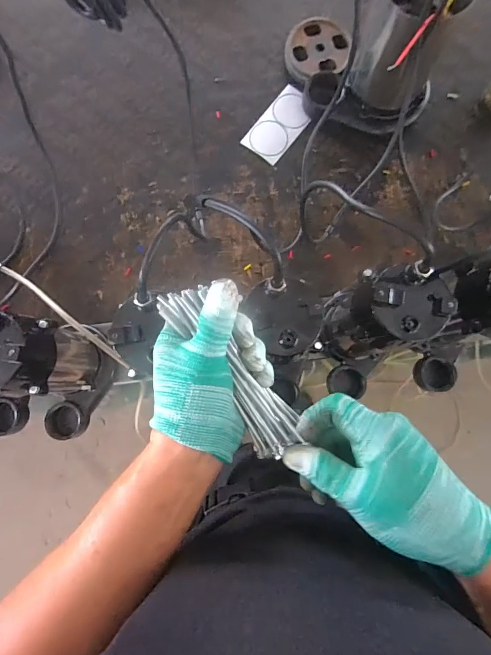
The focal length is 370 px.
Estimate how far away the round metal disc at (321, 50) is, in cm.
66.8
